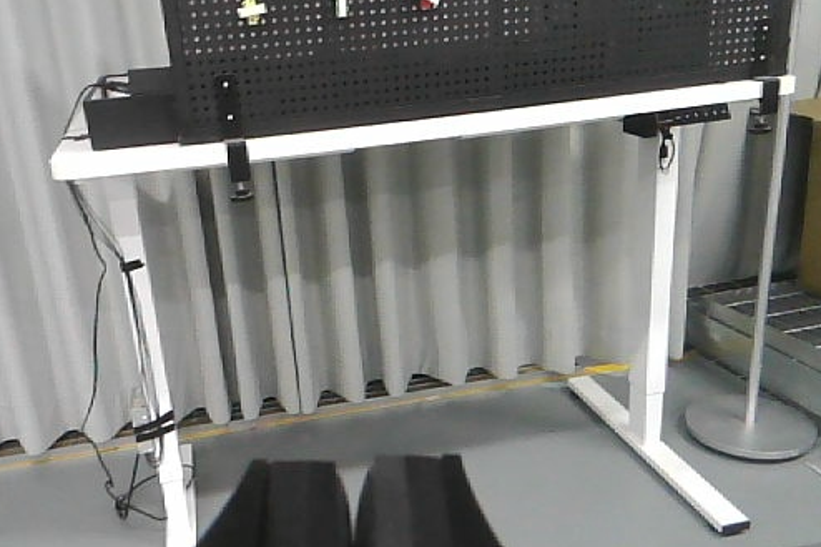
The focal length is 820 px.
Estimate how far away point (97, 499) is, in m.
1.847
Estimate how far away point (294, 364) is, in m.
2.054
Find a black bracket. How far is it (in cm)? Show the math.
Pixel: (230, 115)
Edge pixels: (224, 75), (244, 200)
Apparent size = √((244 - 224)² + (200 - 75)²) = 127 px
True size ≈ 17.7 cm
Depth = focal length · true size / apparent size = 820 · 17.7 / 127 = 114.3 cm
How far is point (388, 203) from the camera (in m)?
1.966
